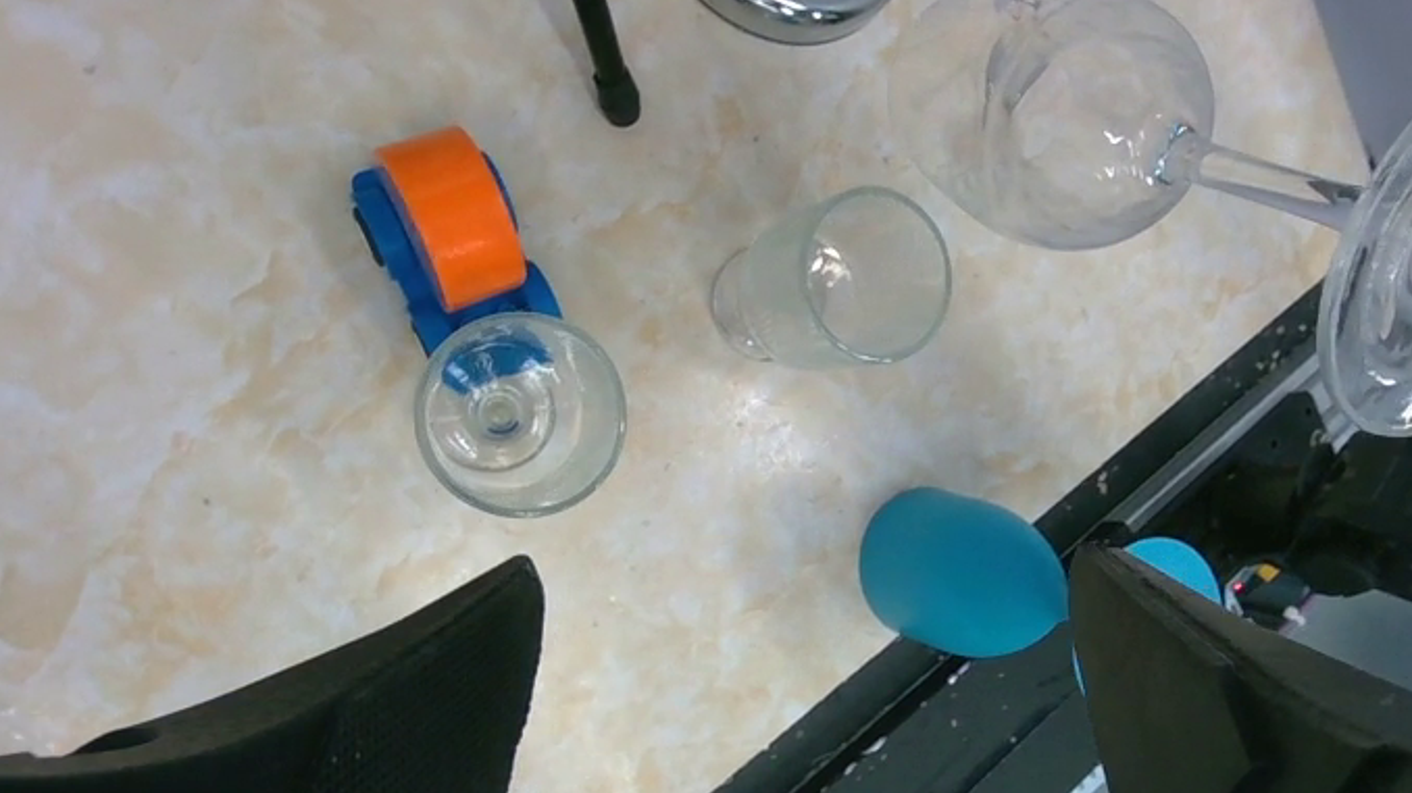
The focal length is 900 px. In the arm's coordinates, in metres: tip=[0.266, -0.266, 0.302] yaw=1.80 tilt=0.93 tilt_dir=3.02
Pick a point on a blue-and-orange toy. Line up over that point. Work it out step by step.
Blue-and-orange toy: at (432, 205)
Where the gripper would land: (556, 491)
Offset right in the image: about -0.054 m
Offset up in the image: about 0.104 m
Image right, in the arm's axes = (cos(yaw), sin(yaw)) = (cos(1.80), sin(1.80)) = (-0.227, 0.974)
Image up, in the arm's axes = (-sin(yaw), cos(yaw)) = (-0.974, -0.227)
Move = offset right * image right + offset up * image up = -0.054 * (-0.227, 0.974) + 0.104 * (-0.974, -0.227) = (-0.089, -0.076) m
Target = tip + move = (0.266, -0.266) + (-0.089, -0.076) = (0.177, -0.342) m
Distance to move = sqrt((-0.089)^2 + (-0.076)^2) = 0.117 m
Lined up to begin with (within 0.02 m)? 0.117 >= 0.02, so no
